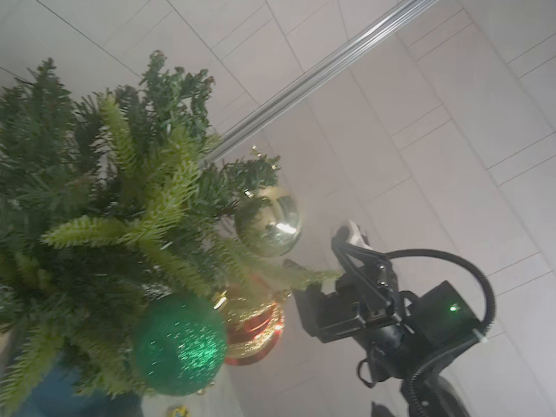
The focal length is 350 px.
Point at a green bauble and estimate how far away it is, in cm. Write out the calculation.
Pixel: (178, 355)
Endpoints: (134, 344), (225, 344)
Size in the image = 225 - 134 = 91 px
Actual size ~ 5.0 cm
Distance from the camera = focal length * actual size / size in the image = 350 * 5.0 / 91 = 19.2 cm
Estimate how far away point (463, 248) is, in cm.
69.4
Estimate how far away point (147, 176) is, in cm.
23.8
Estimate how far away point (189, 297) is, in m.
0.202
